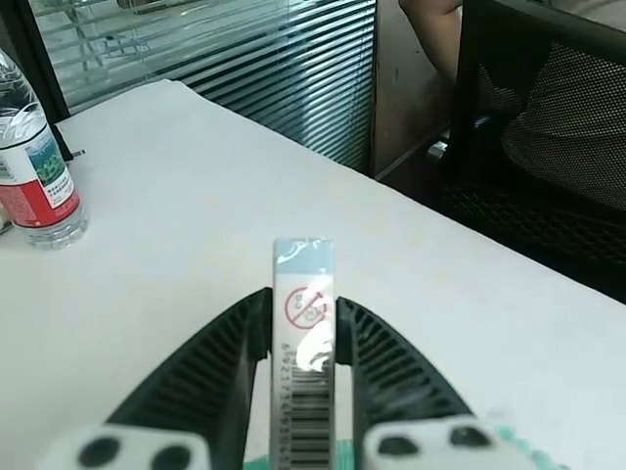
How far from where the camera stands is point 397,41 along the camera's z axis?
104.9 cm

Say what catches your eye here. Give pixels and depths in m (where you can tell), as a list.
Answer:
- white eraser-like bar (304,324): 0.128 m
- water bottle (34,166)

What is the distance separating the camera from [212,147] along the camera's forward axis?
583 mm

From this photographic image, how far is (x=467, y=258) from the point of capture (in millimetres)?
463

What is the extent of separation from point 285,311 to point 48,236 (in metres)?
0.40

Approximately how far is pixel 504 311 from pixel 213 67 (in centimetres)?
69.3

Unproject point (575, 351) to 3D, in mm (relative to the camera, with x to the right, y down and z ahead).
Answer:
(222, 102, 391)

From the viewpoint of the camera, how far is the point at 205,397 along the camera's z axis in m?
0.09

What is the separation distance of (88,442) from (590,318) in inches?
17.73

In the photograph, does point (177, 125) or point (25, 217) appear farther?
point (177, 125)

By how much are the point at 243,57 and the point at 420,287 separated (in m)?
0.66

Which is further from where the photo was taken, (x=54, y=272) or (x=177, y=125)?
(x=177, y=125)

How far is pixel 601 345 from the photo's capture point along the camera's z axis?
39.6cm

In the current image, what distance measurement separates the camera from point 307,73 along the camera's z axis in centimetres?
104.4

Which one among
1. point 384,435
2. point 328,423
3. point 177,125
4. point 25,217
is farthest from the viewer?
point 177,125

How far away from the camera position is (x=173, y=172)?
54.1 centimetres

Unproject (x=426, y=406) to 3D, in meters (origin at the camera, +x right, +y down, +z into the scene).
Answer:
(0.021, 0.034, 0.088)

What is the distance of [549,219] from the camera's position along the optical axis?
1.991ft
